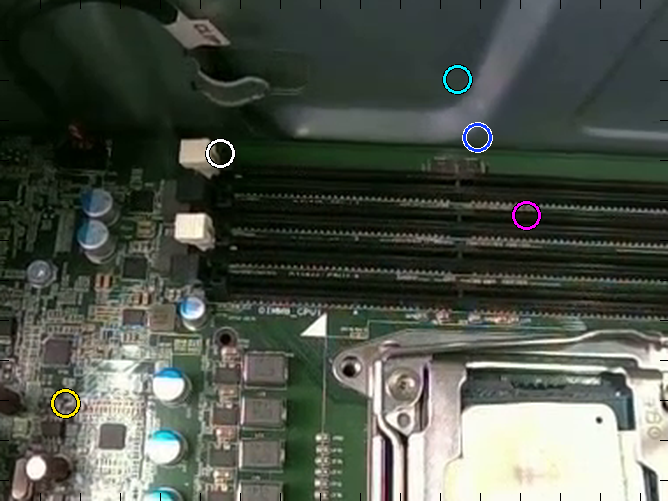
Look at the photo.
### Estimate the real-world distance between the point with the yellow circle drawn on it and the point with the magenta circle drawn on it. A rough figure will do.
129 millimetres

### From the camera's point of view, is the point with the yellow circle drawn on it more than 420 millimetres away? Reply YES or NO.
NO

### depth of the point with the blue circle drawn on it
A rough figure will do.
198 millimetres

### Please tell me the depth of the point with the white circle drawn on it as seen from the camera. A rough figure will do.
182 millimetres

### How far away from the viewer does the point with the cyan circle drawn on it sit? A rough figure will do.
178 millimetres

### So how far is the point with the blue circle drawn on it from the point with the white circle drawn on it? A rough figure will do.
70 millimetres

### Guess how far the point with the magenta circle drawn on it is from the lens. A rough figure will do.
190 millimetres

